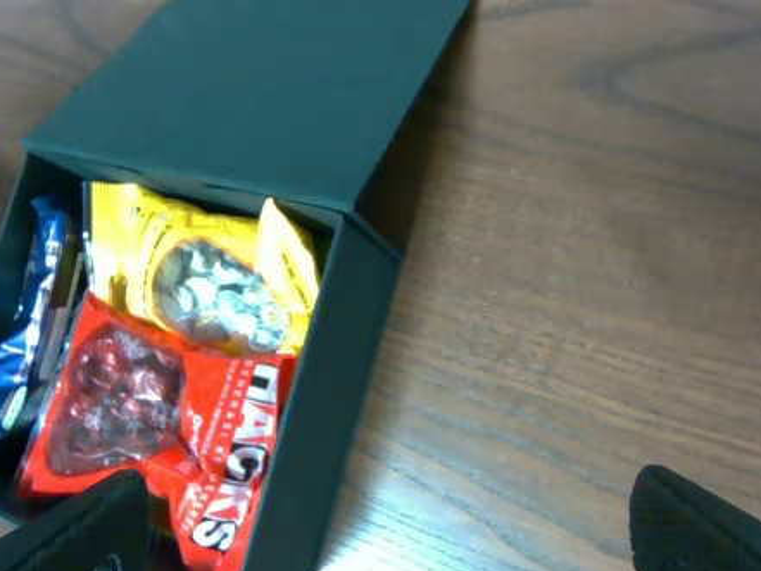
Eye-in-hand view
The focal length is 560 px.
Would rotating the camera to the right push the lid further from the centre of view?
yes

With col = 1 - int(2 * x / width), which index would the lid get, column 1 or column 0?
column 1

